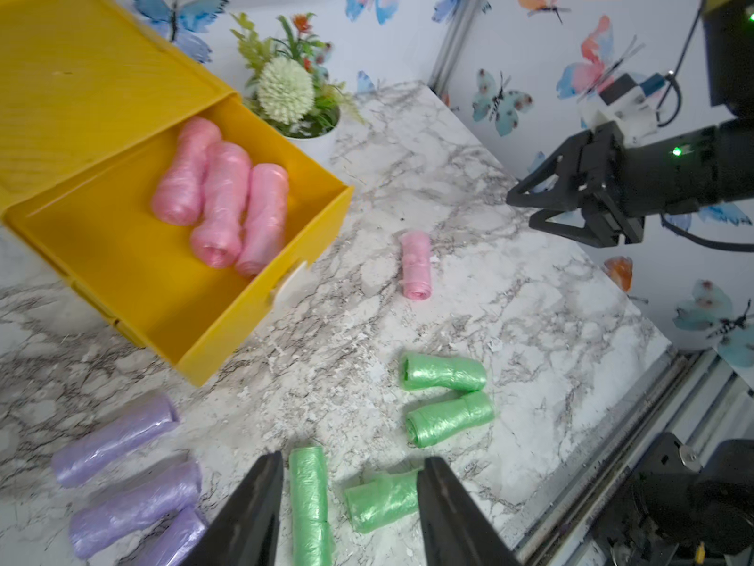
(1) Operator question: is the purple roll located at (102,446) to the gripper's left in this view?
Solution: Yep.
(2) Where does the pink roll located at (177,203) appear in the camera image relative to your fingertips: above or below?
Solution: Above.
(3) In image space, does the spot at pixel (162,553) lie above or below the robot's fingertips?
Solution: Below.
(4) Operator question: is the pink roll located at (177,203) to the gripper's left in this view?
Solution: Yep.
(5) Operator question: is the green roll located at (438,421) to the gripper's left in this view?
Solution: Nope.
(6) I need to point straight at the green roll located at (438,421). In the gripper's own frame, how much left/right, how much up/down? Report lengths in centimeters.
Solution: Right by 10.6 cm and down by 20.6 cm.
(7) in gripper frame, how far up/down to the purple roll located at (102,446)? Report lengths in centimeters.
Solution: Down by 17.4 cm.
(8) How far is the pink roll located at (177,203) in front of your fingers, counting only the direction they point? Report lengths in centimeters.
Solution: 19.7 cm.
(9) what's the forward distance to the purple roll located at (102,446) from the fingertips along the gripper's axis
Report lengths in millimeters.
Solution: 143 mm.
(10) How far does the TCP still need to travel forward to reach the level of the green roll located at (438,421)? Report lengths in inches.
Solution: 7.9 in.
